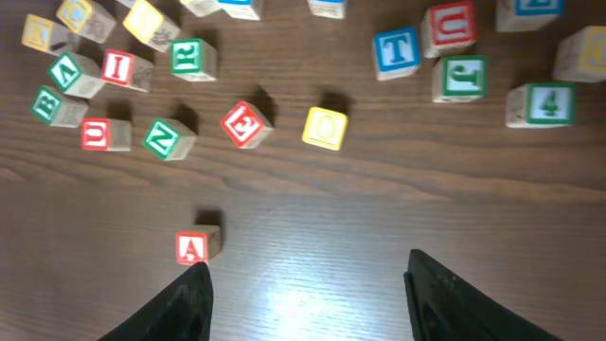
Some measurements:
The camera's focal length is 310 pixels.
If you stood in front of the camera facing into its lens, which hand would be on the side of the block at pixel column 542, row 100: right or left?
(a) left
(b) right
a

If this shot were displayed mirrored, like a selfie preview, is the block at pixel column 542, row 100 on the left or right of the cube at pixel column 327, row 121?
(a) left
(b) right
a

